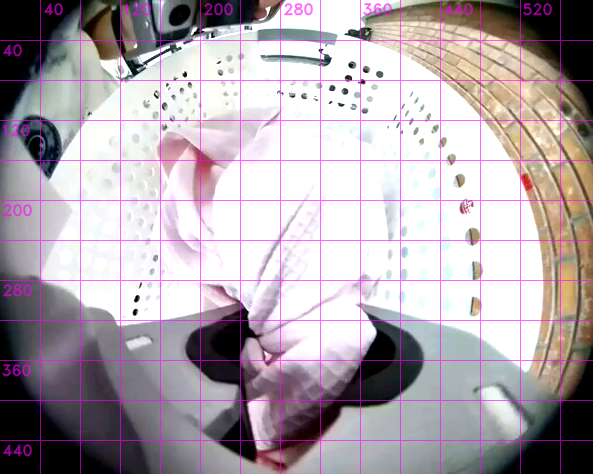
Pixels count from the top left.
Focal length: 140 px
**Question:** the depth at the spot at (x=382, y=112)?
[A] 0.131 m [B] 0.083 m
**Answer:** [A] 0.131 m

